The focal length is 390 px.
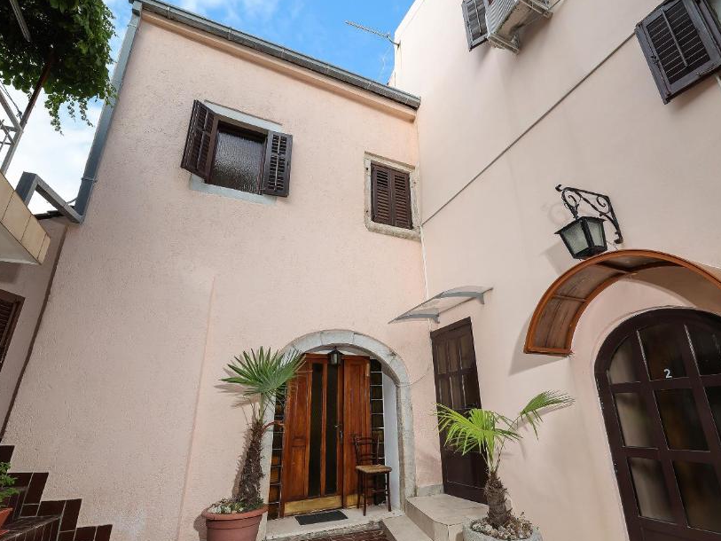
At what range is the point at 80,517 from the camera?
14.1 ft

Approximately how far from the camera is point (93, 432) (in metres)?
4.59

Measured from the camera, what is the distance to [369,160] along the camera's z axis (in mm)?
7554

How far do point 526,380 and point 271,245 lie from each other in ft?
13.3

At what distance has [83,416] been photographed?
15.1 feet

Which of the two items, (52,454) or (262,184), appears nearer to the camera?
(52,454)

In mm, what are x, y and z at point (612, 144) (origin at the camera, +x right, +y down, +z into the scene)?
(2597, -1298, 3894)

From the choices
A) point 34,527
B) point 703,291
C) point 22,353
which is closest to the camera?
point 703,291

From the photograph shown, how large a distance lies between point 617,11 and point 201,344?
20.2ft

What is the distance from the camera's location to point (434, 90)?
779 cm

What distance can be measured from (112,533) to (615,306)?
5.67 m

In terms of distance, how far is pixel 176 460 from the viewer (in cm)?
474

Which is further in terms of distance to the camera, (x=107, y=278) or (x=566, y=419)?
(x=107, y=278)

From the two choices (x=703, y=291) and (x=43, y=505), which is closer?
(x=703, y=291)

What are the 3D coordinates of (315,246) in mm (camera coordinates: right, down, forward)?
(-698, -370, 6409)

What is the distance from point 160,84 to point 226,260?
306 cm

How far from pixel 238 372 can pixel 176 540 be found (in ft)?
6.15

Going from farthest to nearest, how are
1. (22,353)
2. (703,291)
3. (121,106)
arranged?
(121,106)
(22,353)
(703,291)

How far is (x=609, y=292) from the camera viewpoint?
3.67 metres

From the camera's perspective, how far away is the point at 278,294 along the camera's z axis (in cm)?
590

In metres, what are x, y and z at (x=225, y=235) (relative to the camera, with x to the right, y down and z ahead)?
(-1.93, -0.50, 5.94)

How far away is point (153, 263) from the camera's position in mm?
5418

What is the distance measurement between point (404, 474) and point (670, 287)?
4.23 metres
